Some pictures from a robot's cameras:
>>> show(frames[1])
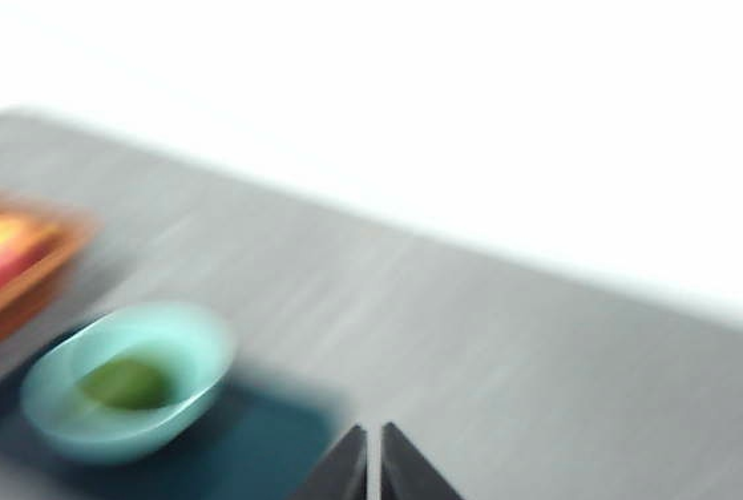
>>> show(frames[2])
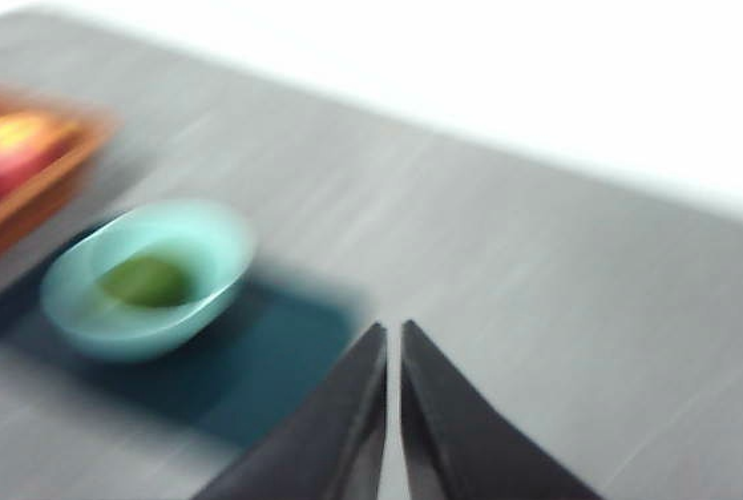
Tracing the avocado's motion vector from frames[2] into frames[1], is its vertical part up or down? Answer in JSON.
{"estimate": "down"}
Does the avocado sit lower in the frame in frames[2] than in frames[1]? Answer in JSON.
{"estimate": "no"}
